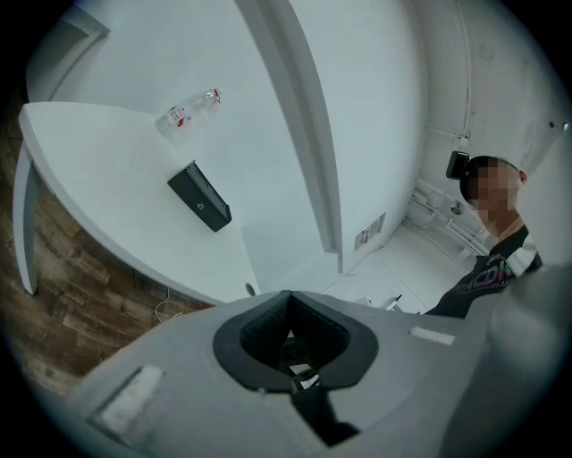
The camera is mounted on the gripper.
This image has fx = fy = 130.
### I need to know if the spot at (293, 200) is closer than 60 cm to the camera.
nope

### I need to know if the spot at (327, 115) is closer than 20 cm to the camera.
nope

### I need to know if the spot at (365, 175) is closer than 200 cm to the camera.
yep

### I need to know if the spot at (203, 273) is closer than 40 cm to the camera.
yep

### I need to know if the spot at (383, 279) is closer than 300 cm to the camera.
yep

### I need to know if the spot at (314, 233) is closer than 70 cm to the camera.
nope

